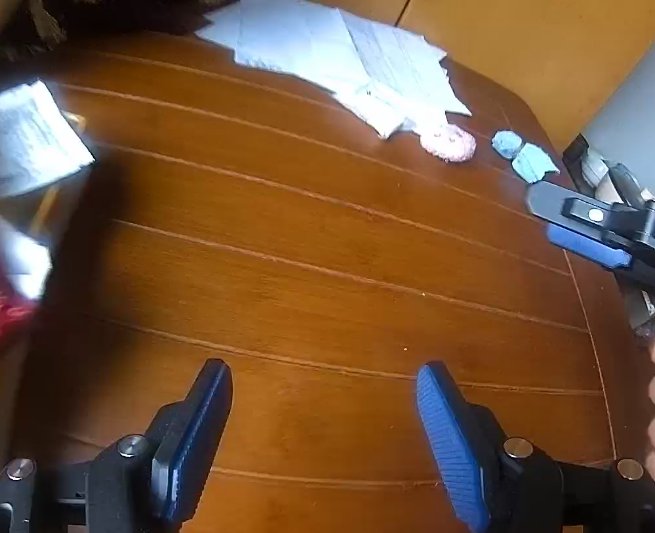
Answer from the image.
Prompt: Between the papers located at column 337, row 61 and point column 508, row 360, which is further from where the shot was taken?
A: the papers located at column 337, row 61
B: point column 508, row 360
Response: A

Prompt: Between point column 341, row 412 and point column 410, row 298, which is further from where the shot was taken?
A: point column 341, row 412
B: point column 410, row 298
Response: B

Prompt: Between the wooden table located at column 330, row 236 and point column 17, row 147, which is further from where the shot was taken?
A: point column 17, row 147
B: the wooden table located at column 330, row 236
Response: B

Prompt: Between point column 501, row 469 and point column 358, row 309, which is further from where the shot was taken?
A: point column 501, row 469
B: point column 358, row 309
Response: B

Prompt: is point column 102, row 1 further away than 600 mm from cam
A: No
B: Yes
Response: A

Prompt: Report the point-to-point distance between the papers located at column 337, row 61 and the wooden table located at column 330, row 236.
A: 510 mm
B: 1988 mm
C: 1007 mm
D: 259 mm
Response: D

